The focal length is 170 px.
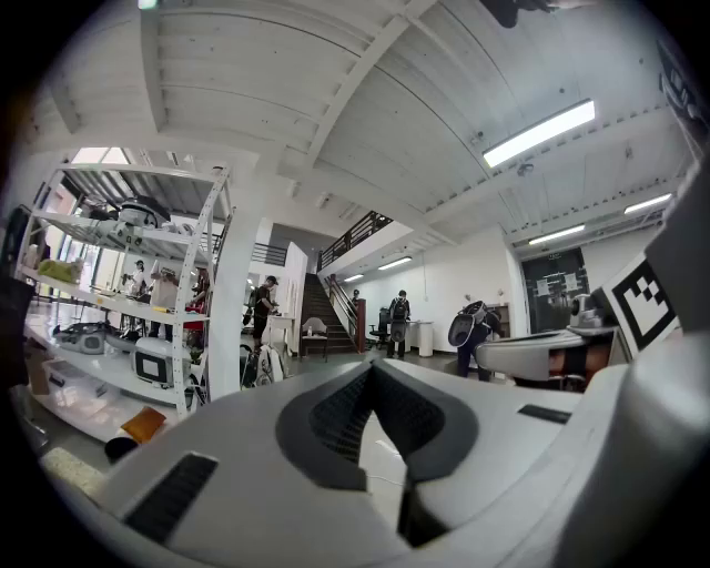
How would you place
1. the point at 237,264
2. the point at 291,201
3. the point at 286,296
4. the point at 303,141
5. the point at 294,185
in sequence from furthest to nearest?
the point at 291,201
the point at 294,185
the point at 286,296
the point at 303,141
the point at 237,264

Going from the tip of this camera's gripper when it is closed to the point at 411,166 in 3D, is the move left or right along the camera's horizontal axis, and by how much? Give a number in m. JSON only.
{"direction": "right", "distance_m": 0.516}

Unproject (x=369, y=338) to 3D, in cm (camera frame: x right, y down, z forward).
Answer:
(16.0, 155.6, 439.0)

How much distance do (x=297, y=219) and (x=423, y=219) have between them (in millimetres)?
5325

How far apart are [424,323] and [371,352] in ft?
4.164

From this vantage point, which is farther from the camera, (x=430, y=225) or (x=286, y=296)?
(x=286, y=296)

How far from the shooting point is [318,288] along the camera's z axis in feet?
17.466

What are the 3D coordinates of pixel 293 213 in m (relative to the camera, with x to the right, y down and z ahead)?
(-2.782, -2.680, 6.072)

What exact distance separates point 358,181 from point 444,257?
95.75 inches

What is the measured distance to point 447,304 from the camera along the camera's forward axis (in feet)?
10.369

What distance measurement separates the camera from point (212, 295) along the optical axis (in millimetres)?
975

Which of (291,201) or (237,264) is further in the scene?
(291,201)

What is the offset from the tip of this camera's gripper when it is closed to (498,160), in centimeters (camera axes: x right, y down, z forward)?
(113.1, -108.2, 89.5)

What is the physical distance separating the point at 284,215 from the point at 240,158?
17.238 ft

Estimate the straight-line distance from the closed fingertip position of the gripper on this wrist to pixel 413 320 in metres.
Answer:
3.933

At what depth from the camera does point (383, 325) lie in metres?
4.030

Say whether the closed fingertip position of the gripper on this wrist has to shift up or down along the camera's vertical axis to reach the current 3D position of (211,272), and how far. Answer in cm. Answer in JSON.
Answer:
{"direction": "up", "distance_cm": 11.5}

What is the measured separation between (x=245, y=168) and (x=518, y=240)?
15.267 feet

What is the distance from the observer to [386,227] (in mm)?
3237

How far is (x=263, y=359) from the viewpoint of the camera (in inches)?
53.08

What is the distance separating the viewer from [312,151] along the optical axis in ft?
4.384

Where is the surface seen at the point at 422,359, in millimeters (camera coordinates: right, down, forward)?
(1045, 1421, 2782)

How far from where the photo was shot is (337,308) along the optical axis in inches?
190.20

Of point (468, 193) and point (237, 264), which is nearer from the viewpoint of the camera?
point (237, 264)

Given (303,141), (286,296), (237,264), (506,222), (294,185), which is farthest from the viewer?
(294,185)

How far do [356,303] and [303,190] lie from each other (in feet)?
15.309

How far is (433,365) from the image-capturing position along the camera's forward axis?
2.402m
